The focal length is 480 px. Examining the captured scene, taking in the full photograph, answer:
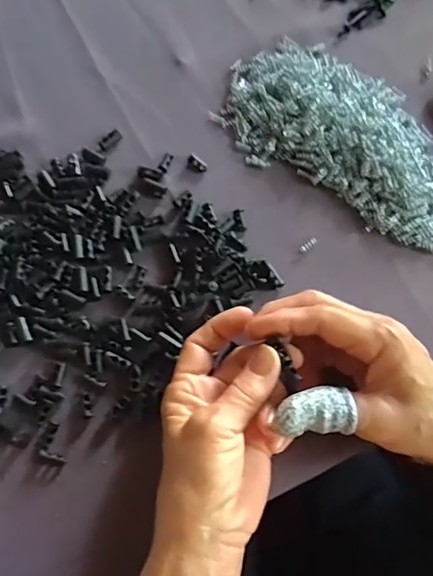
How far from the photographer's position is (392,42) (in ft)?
1.317

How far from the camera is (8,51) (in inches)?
15.64

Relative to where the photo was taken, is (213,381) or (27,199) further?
(27,199)

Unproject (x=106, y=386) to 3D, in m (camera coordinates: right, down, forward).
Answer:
(-0.071, 0.063, 0.307)

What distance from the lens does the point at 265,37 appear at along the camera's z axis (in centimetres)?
40.1

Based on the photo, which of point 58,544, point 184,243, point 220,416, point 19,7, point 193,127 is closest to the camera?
point 220,416

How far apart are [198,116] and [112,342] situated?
19.1 centimetres

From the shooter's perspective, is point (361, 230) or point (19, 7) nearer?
point (361, 230)

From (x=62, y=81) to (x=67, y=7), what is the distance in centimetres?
8.2

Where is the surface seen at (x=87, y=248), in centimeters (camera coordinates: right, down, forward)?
(-9.2, -2.9, 33.5)

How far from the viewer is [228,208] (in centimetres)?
34.7

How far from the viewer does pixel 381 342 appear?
252 mm

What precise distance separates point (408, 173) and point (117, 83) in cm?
24.0

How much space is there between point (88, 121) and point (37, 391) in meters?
0.210

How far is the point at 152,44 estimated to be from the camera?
39.7 centimetres

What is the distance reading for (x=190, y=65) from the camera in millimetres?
390

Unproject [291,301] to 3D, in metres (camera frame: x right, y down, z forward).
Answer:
(0.045, 0.008, 0.286)

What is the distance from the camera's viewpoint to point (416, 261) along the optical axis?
33.8 cm

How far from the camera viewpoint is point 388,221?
1.121 ft

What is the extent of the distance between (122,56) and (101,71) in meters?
0.023

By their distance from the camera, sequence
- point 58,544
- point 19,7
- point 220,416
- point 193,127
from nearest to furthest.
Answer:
point 220,416 → point 58,544 → point 193,127 → point 19,7

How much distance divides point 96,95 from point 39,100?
0.046 m

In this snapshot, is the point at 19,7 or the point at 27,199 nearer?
the point at 27,199
